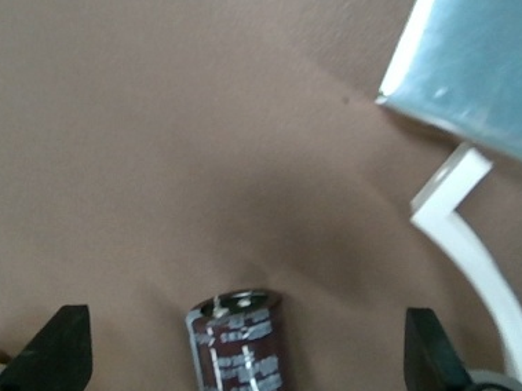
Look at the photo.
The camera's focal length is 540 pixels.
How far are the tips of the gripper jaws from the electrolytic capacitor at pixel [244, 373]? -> The electrolytic capacitor at pixel [244, 373] is 0.4 in away.
